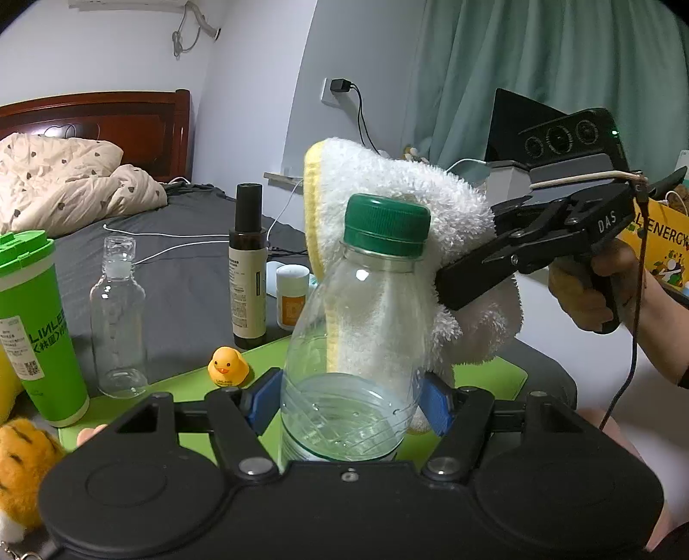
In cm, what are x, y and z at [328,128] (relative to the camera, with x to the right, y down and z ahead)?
(-8.8, -61.2, 105.6)

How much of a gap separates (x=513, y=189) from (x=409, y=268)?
50.7cm

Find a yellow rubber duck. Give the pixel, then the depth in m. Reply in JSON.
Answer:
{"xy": [228, 366], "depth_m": 0.309}

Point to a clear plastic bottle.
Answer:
(357, 344)

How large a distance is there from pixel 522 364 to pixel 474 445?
0.47 m

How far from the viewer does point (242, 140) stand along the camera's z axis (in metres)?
1.23

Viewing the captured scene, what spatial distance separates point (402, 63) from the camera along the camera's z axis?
1.11m

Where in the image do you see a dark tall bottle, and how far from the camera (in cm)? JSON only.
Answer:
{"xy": [247, 267], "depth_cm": 35.1}

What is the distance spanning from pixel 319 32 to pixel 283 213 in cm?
69.8

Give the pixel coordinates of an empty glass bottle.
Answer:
(117, 318)

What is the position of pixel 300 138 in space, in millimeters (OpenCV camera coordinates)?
(-181, -549, 1011)

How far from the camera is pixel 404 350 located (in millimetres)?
117

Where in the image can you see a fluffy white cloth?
(387,189)

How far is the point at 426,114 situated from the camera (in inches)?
48.90

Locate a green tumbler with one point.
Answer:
[32,327]

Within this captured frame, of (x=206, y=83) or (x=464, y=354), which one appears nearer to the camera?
(x=464, y=354)

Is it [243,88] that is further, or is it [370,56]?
[243,88]

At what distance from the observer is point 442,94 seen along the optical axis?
117.1 cm

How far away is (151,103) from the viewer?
1.38 meters

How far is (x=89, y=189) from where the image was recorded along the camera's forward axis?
2.260 ft

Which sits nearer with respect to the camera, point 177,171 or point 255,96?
point 255,96

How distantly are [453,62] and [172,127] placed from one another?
62.98 inches

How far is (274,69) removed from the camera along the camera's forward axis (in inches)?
39.36
